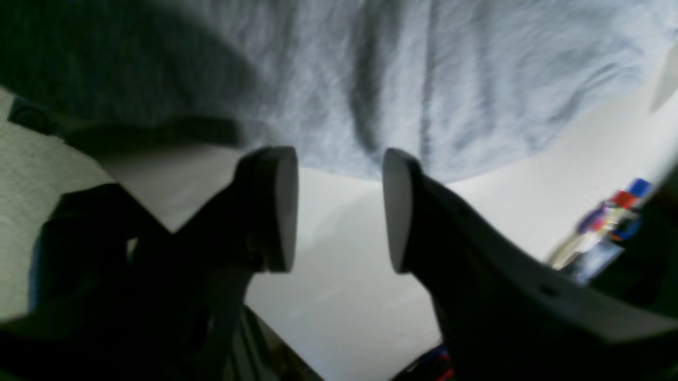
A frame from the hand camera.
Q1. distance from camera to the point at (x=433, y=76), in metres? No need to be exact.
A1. 0.16

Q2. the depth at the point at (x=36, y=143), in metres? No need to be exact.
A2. 0.69

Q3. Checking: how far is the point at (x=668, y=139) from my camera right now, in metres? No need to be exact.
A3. 0.59

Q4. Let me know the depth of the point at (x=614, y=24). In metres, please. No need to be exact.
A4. 0.21

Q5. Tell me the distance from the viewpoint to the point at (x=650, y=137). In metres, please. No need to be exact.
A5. 0.49

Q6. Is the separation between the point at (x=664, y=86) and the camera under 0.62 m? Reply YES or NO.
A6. YES

